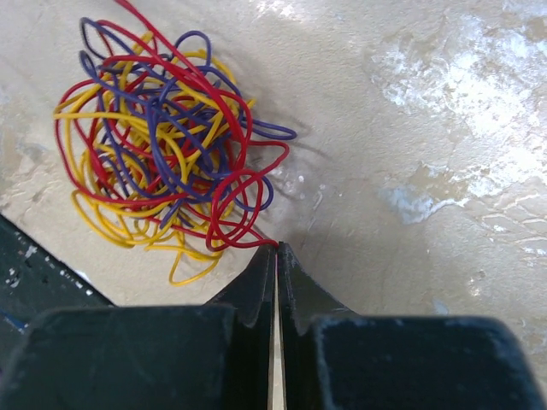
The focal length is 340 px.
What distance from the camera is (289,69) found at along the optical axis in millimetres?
145

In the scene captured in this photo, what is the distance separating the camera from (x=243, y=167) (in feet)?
0.47

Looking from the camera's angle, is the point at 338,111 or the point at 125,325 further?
the point at 338,111

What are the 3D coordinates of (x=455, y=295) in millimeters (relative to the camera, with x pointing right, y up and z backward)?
(72, -35, -138)

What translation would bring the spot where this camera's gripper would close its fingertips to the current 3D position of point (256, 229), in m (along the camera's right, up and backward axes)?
(-0.010, 0.009, -0.014)

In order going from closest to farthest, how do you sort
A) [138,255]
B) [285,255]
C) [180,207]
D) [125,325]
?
[125,325]
[285,255]
[180,207]
[138,255]

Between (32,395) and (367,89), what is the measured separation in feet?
0.45

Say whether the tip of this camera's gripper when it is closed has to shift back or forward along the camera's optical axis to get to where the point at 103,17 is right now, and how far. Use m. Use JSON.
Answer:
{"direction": "forward", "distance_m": 0.023}

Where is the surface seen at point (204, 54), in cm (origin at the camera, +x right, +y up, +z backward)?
(-3.5, 7.1, -15.3)

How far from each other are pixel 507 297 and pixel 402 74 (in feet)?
0.32

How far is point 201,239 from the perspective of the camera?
0.17m

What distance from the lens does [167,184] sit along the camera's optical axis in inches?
5.26

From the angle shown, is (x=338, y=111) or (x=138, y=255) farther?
(x=138, y=255)

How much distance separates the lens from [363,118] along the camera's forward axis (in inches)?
5.44

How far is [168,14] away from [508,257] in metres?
0.18

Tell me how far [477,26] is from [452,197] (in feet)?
0.20

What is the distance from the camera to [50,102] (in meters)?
0.20

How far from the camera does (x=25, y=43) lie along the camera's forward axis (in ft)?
0.64

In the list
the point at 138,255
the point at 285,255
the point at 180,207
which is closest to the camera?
the point at 285,255

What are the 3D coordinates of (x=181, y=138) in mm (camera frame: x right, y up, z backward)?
(-40, 29, -136)

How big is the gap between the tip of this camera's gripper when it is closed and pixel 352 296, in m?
0.04

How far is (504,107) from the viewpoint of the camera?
4.76 inches

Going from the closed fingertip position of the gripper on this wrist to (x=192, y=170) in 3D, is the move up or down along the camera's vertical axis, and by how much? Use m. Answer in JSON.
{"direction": "up", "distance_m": 0.035}

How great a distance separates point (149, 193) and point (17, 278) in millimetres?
161

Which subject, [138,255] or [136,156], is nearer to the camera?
[136,156]

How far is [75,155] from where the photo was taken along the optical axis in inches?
7.50

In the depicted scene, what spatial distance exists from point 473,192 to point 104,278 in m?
0.20
